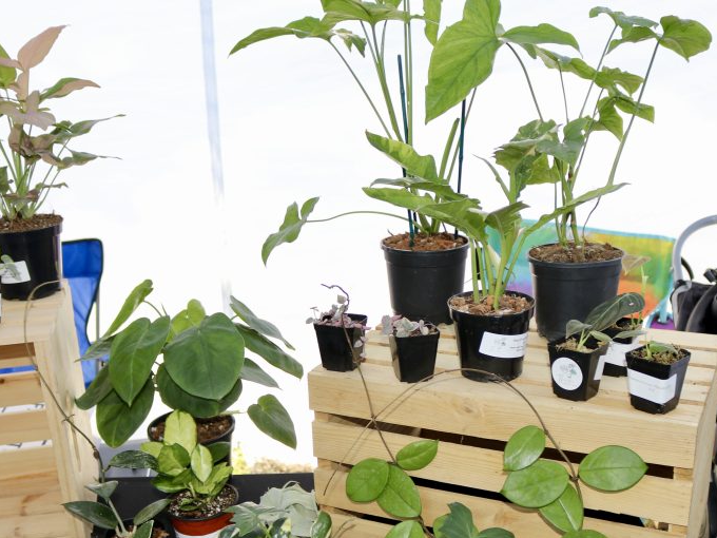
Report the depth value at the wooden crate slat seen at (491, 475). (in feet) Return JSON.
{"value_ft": 4.3}

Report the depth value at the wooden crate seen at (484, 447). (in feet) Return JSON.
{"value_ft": 4.4}

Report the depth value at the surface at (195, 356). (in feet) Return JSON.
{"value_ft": 4.3}

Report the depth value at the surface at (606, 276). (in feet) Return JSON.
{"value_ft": 4.4}

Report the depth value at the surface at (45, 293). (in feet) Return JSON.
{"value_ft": 5.1}

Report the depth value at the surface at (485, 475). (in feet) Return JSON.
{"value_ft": 4.3}

